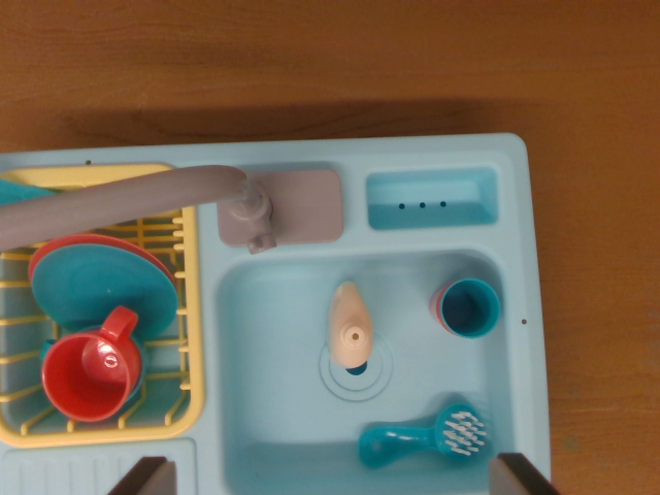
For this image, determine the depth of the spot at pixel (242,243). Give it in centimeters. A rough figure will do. Approx. 41 cm.
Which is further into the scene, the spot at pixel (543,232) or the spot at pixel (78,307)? The spot at pixel (543,232).
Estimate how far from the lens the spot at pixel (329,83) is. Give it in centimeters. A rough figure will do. Approx. 54 cm.
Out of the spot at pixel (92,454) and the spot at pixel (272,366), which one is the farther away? The spot at pixel (272,366).
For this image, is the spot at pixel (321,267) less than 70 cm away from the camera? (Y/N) Y.
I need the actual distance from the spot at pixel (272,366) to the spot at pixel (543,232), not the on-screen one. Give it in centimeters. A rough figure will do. Approx. 26 cm.
